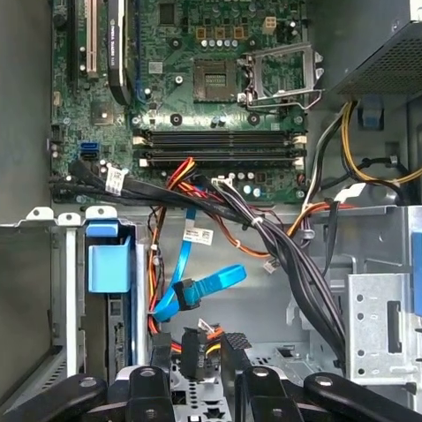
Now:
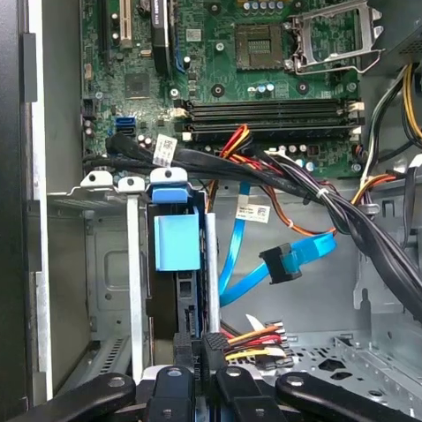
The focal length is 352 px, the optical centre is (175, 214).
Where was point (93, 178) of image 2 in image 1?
[37, 213]
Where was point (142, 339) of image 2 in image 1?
[76, 351]
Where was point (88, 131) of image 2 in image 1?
[55, 155]
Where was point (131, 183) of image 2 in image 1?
[69, 218]
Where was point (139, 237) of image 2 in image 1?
[76, 262]
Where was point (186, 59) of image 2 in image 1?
[147, 91]
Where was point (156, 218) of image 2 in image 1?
[91, 247]
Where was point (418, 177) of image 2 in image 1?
[340, 210]
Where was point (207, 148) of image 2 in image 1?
[163, 173]
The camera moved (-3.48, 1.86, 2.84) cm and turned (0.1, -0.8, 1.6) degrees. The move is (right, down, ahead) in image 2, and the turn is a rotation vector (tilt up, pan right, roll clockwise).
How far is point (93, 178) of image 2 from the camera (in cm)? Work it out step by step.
Match in image 1: (37, 213)
Lens distortion: small
With the camera's turn undone = (37, 213) rotated by (-0.1, 0.8, -1.6) degrees = (43, 217)
Shift in x = 43 - 93 = -50 px
Pixels from centre = 43 - 175 = -132 px
Depth = (focal length × move right - pixels from centre × move ahead) / shift = (352 × (-3.48) - (-132) × 2.84) / (-50) = (-1224.96 - (-374.88)) / (-50) = -850.08 / (-50) = 17.0 cm
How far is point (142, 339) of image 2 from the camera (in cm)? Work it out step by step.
Match in image 1: (76, 351)
Lens distortion: small
With the camera's turn undone = (76, 351) rotated by (-0.1, 0.8, -1.6) degrees = (85, 354)
Shift in x = 85 - 142 = -57 px
Pixels from centre = 85 - 175 = -90 px
Depth = (focal length × move right - pixels from centre × move ahead) / shift = (352 × (-3.48) - (-90) × 2.84) / (-57) = (-1224.96 - (-255.6)) / (-57) = -969.36 / (-57) = 17.0 cm
